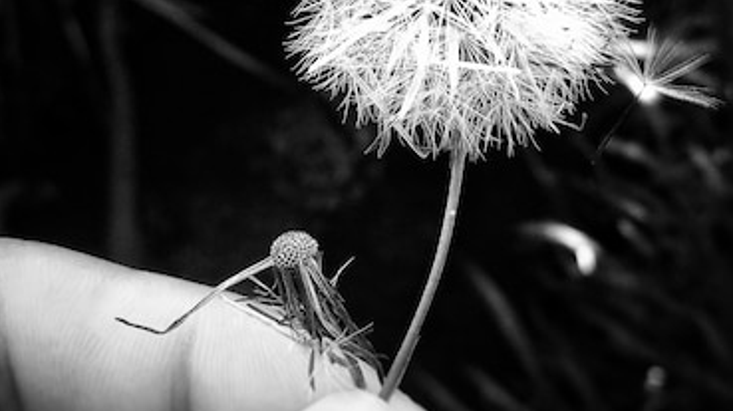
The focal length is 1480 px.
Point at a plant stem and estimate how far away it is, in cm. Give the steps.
Pixel: (432, 276)
Edge pixels: (390, 398), (459, 145)
Span in the image = sqrt((459 - 390)**2 + (398 - 145)**2) = 262 px
Real span ~ 2.2 cm
Depth = focal length * real span / span in the image = 1480 * 2.2 / 262 = 12.4 cm
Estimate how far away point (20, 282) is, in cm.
16.5
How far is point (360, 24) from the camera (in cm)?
12.6
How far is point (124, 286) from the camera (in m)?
0.166
